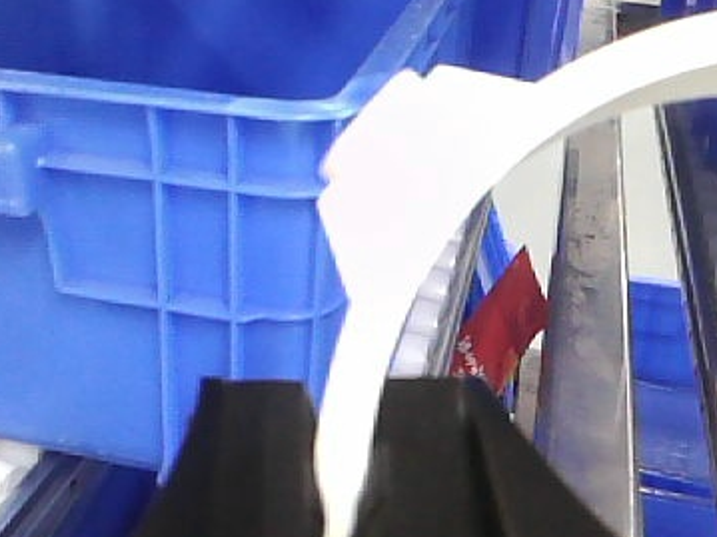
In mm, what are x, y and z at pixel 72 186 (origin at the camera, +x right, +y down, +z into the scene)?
(-97, -28, 334)

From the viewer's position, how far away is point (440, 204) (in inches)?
4.48

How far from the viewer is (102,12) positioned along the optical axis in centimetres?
73.9

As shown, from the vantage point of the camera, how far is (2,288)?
36.5 cm

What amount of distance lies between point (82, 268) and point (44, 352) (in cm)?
4.6

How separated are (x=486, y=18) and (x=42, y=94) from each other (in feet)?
1.507

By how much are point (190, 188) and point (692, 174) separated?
518 mm

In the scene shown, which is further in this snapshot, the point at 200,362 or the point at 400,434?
the point at 200,362

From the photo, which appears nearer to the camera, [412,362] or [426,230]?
[426,230]

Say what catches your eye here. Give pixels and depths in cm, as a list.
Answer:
- white curved strip (662,58): 10.8 cm
- large blue bin (104,136): 32.1 cm

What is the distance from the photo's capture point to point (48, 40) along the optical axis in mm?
697

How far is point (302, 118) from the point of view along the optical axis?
0.300 metres

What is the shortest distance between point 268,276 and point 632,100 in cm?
23.8

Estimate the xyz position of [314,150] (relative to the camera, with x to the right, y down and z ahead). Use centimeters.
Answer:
(-1.4, -3.8, 31.3)

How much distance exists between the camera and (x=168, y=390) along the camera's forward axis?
1.209 ft

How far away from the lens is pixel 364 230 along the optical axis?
11.8 cm

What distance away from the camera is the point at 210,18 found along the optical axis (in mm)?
726

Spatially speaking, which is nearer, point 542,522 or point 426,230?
point 542,522
